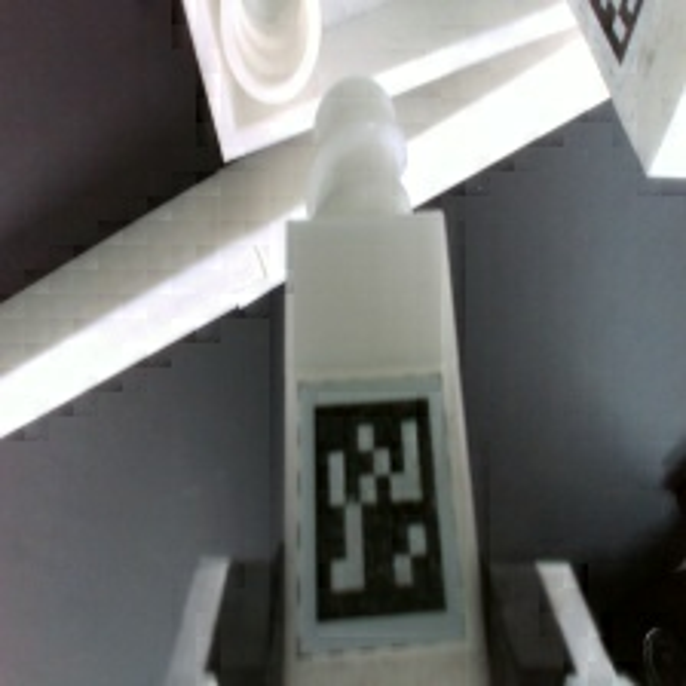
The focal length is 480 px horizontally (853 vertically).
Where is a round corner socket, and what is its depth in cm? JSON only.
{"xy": [271, 56], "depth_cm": 17.0}
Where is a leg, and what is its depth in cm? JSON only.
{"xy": [369, 399], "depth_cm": 8.6}
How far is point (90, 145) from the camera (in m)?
0.205
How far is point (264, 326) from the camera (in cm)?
26.8
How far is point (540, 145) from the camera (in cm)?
23.9
